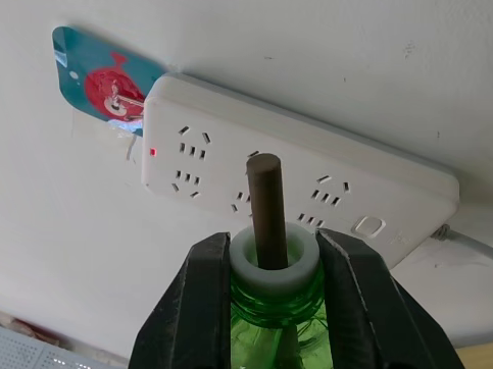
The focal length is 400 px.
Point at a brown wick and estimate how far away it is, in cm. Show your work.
Position in the image: (267, 203)
Edge pixels: (262, 153), (271, 269)
Size in pixels = √((271 - 262)² + (269 - 153)²) = 116 px
Actual size ≈ 2.6 cm
Depth = focal length × actual size / size in pixels = 400 × 2.6 / 116 = 9.0 cm
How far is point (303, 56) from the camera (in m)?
0.200
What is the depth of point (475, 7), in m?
0.158
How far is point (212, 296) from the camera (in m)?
0.071
